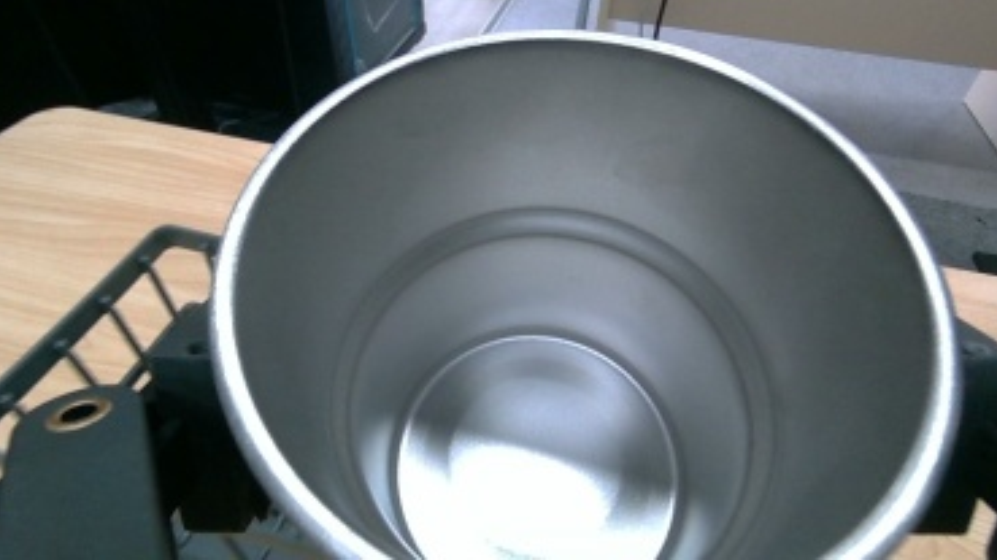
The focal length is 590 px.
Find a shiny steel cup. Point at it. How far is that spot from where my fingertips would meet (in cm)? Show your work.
Where the fingertips would meet: pixel (545, 269), depth ≈ 11.2 cm
Shiny steel cup: pixel (584, 323), depth ≈ 10.5 cm
Forward = object depth − fingertip depth = 10.5 − 11.2 = -0.7 cm
Right of the fingertips ≈ 0.7 cm
Down from the fingertips ≈ 0.9 cm
Total distance = √(forward² + right² + down²) = √((-0.7)² + 0.7² + 0.9²) = 1.3 cm
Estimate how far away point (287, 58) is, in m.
1.32
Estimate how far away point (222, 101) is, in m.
1.43
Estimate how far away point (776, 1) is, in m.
1.28
